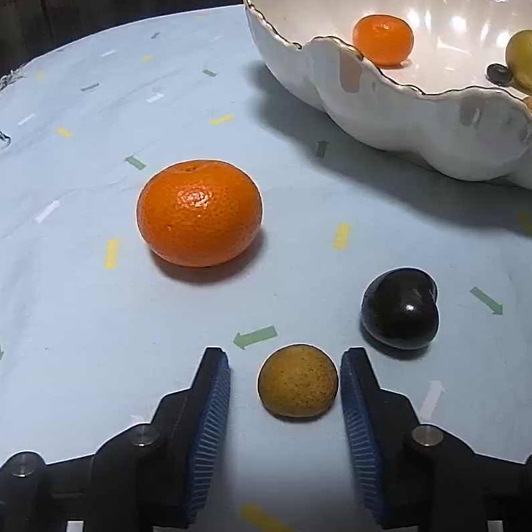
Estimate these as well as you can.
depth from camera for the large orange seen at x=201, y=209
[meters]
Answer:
It's roughly 0.14 meters from the lens.
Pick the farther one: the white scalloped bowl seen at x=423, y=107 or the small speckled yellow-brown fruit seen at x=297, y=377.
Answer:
The white scalloped bowl sits farther back.
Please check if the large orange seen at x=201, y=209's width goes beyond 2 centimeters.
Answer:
Yes
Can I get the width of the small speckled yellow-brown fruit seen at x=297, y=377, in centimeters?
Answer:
Close to 2 centimeters.
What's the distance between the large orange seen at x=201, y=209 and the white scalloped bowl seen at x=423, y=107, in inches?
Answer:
I'd say 3 inches.
